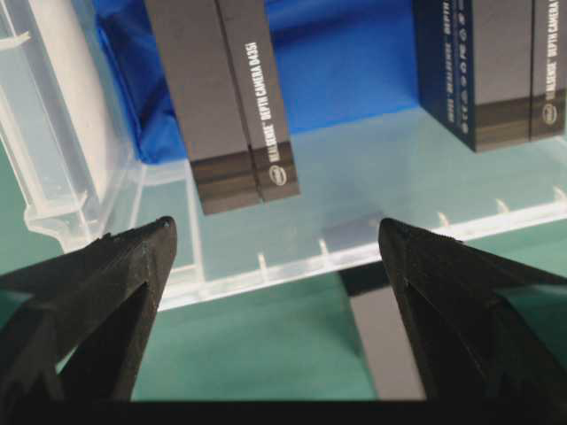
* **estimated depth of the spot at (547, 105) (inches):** 12.0
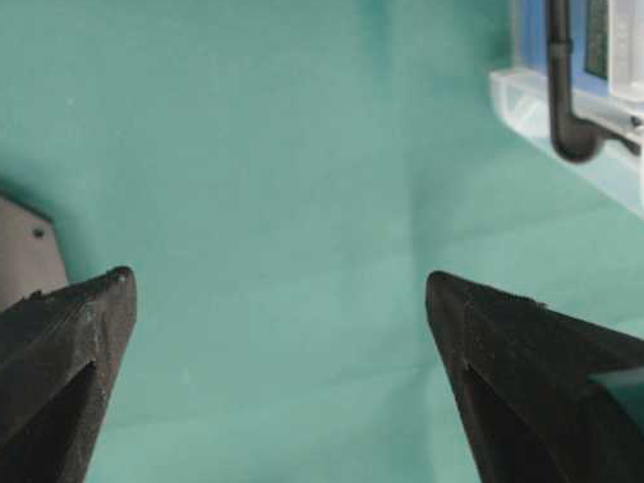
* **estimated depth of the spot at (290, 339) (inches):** 18.0
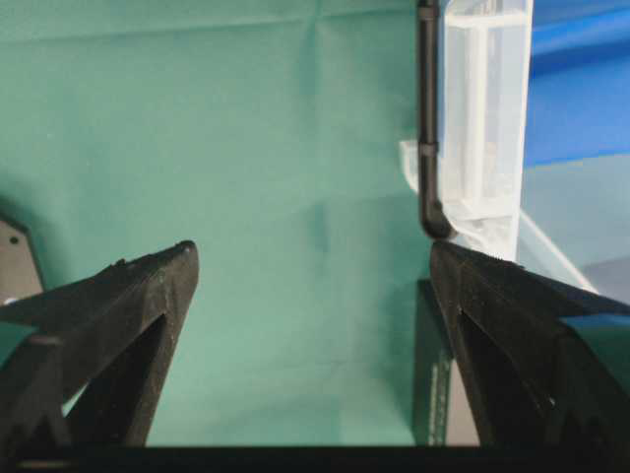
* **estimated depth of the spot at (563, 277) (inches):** 11.2
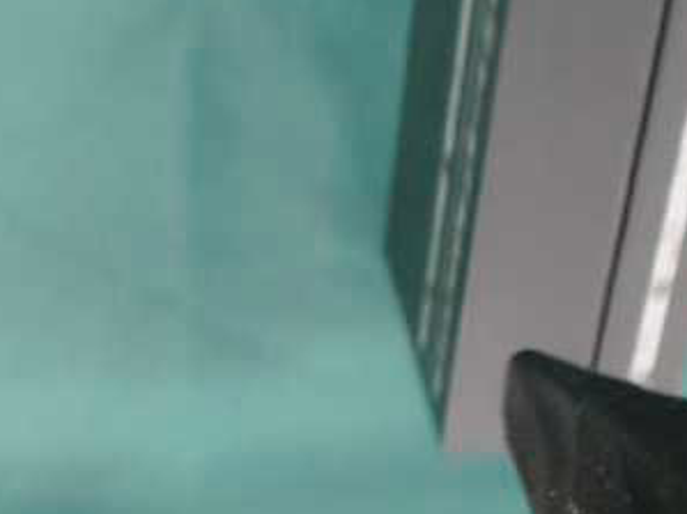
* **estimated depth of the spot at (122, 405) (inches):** 16.4
